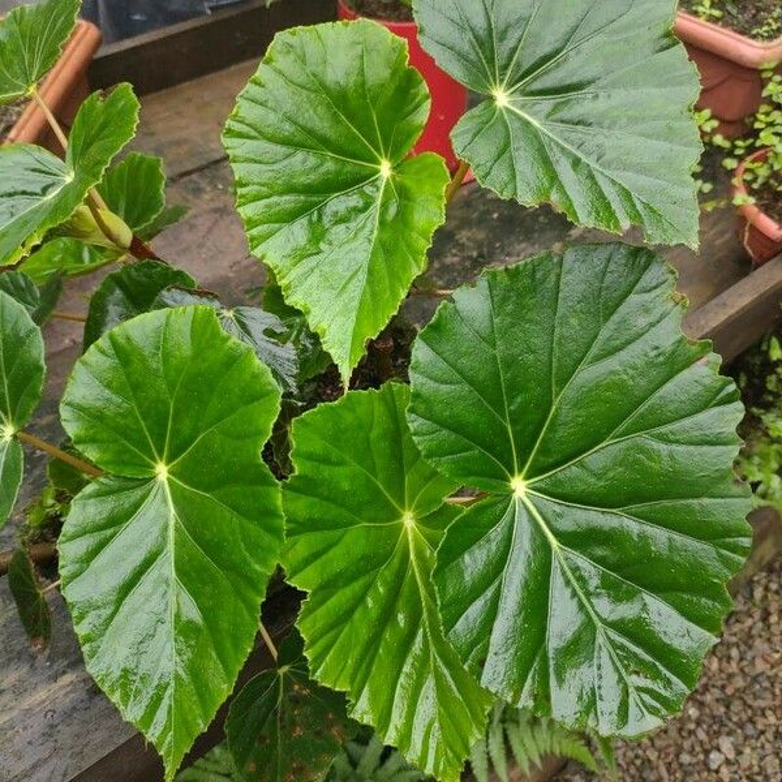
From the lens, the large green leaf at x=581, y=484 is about 66.6 cm away.
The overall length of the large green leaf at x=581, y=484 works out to 26.0 cm.
